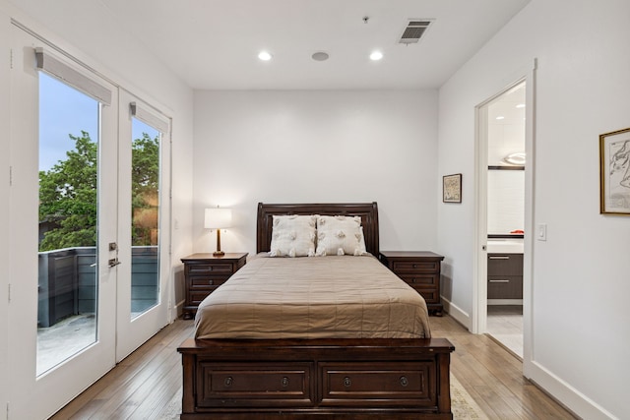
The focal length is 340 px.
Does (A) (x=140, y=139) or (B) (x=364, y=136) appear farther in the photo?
(B) (x=364, y=136)

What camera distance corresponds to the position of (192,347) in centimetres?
205

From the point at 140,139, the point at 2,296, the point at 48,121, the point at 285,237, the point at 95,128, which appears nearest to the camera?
the point at 2,296

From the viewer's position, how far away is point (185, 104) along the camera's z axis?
4.44m

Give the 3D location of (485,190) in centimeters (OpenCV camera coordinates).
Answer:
(179, -21, 358)

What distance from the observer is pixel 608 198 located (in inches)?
76.5

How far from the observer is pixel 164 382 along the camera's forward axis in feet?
8.61

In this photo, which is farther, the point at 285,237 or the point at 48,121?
the point at 285,237

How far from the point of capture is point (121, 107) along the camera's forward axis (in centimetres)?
294

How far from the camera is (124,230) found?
9.80 feet

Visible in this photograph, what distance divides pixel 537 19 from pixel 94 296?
397cm

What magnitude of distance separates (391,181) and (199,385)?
3495mm

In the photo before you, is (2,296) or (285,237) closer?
(2,296)

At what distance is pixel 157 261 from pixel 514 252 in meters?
4.20

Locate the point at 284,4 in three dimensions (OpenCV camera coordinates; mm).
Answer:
(-236, -1617, 2688)

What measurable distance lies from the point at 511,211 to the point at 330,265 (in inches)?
119

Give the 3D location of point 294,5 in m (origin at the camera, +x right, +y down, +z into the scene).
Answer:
(-0.16, -1.62, 2.70)

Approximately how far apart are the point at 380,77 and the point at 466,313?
2.95m

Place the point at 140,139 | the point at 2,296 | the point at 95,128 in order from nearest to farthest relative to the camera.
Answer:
the point at 2,296
the point at 95,128
the point at 140,139

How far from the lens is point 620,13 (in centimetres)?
189

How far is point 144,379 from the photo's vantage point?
2660 mm

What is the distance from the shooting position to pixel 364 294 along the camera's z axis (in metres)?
2.28

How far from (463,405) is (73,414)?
2.54 m
